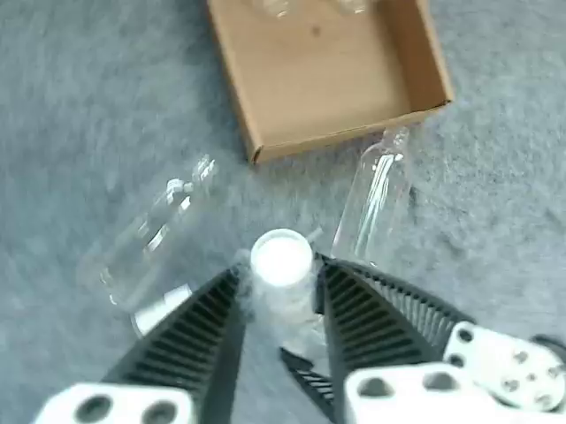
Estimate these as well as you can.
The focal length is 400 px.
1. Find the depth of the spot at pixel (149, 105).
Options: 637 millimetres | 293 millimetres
293 millimetres
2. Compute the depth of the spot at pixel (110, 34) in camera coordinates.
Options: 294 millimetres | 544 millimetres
294 millimetres
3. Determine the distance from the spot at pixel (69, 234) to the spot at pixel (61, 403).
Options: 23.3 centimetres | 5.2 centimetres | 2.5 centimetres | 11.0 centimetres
23.3 centimetres
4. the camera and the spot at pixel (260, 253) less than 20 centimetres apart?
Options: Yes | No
Yes
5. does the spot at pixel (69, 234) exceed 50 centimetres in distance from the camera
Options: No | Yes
No
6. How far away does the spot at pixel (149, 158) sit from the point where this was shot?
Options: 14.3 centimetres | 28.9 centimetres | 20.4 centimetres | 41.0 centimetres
28.9 centimetres
